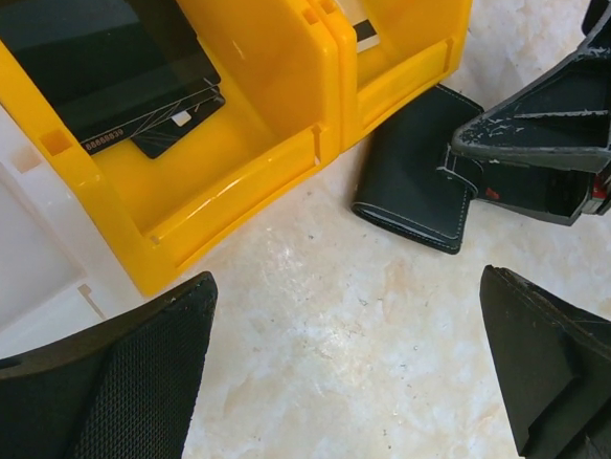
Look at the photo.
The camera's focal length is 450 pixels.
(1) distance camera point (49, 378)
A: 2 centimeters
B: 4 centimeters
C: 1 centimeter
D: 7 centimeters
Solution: D
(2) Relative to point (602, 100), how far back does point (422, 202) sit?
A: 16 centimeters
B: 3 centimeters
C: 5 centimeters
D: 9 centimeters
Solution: C
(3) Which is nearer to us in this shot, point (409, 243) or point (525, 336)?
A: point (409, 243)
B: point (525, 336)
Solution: B
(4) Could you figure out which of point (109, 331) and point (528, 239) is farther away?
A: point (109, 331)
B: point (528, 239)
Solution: B
